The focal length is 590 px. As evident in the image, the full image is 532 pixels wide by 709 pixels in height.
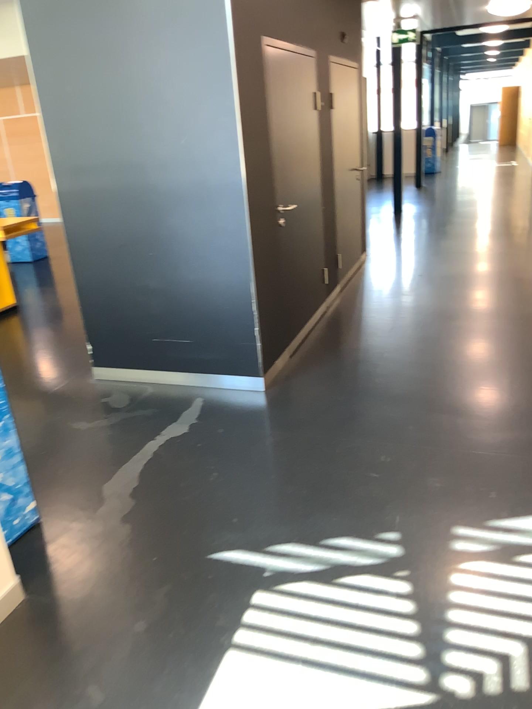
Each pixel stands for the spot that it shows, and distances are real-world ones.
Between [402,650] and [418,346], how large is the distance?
253 centimetres

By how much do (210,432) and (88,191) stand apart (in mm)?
1583

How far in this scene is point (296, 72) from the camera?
4.37 metres

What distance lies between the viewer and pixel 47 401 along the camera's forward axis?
3693 millimetres

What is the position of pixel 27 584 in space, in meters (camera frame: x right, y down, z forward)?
(-0.89, 0.89, 2.19)

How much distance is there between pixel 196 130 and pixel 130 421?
65.1 inches

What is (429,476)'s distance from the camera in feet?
8.62

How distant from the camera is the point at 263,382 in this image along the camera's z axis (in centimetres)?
370

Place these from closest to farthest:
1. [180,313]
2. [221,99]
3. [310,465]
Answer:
[310,465] → [221,99] → [180,313]

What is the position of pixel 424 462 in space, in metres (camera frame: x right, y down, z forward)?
(0.74, 0.54, 2.74)

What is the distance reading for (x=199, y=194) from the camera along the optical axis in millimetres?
3238

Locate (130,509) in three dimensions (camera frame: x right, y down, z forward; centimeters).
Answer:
(-59, 71, 258)

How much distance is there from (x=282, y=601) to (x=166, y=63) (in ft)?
8.57

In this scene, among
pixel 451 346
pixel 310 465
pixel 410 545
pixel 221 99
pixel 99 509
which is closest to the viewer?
pixel 410 545

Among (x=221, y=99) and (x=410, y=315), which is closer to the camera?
(x=221, y=99)

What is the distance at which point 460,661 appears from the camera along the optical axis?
1741 mm

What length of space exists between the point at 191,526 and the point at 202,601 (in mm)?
426

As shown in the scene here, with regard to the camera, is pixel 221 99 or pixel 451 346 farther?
pixel 451 346

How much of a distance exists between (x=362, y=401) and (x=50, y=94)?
97.6 inches

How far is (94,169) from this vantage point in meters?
3.38

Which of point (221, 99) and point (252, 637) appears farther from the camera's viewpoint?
point (221, 99)

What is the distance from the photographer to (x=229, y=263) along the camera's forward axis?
10.9ft

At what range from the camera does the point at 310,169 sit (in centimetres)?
480
